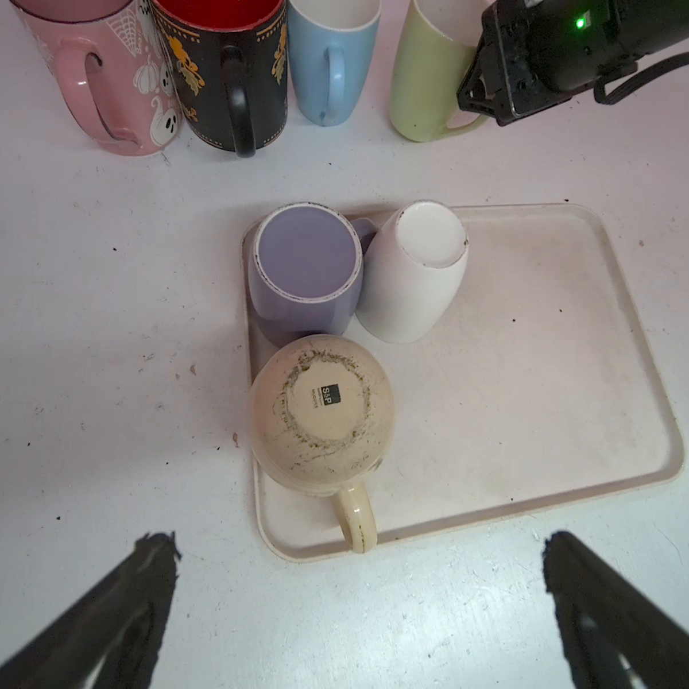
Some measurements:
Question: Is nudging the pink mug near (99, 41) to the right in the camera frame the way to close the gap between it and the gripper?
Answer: yes

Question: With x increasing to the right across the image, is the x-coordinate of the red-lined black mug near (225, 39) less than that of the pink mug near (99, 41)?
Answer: no

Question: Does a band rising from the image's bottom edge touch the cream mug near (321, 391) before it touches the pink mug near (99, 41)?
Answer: yes

